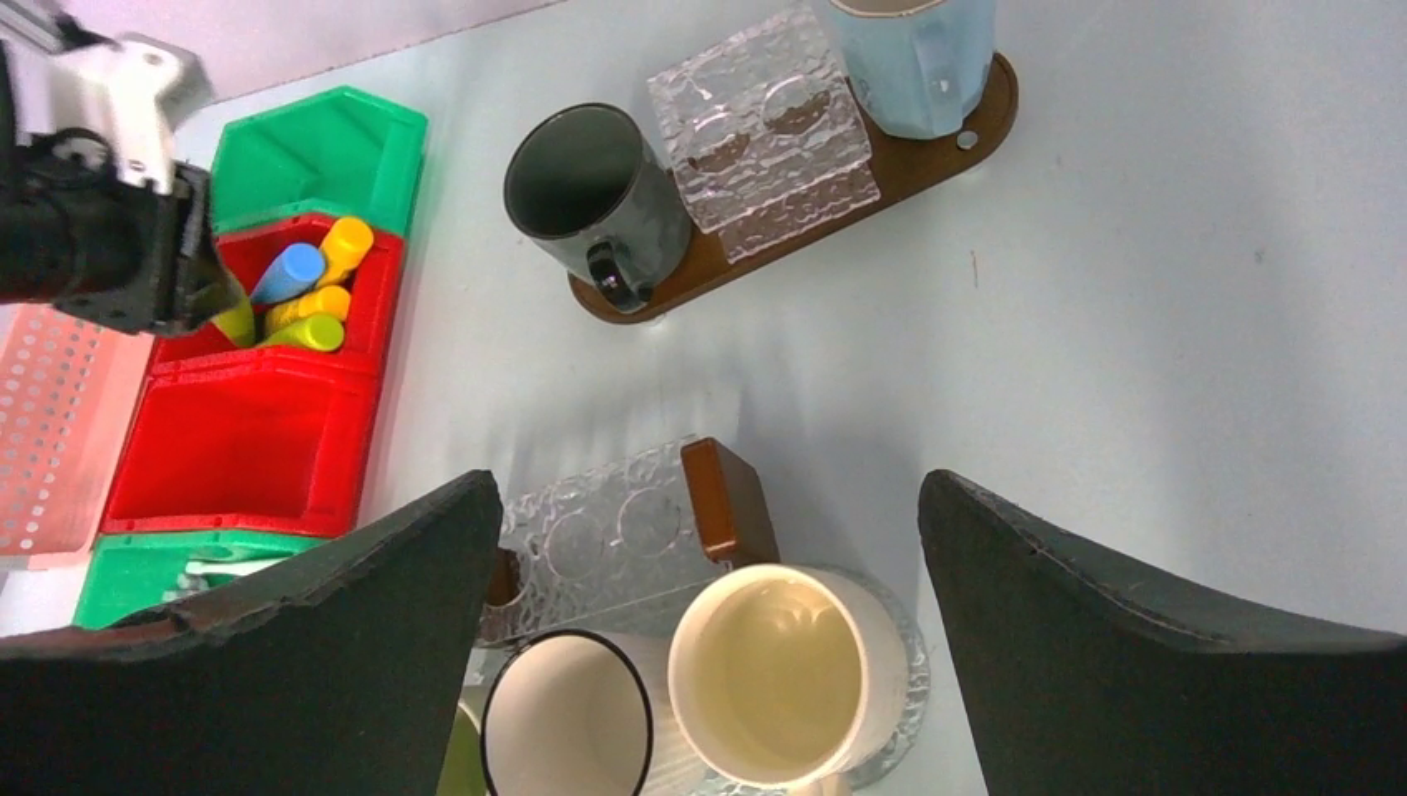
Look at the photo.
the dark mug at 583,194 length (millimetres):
117
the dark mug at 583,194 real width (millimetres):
79
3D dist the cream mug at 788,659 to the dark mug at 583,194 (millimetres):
308
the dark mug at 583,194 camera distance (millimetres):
461
